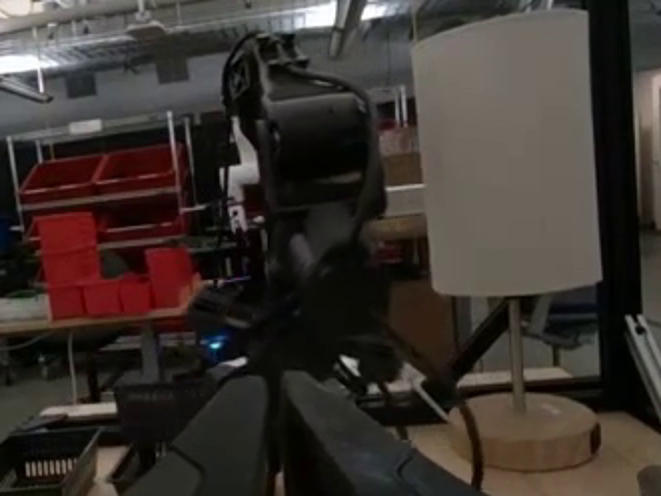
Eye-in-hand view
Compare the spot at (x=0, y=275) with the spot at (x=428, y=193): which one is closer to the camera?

spot at (x=428, y=193)

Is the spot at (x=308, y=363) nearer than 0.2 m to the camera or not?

no

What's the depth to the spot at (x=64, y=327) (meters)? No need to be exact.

2.1

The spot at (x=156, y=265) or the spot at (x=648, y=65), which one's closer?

spot at (x=156, y=265)

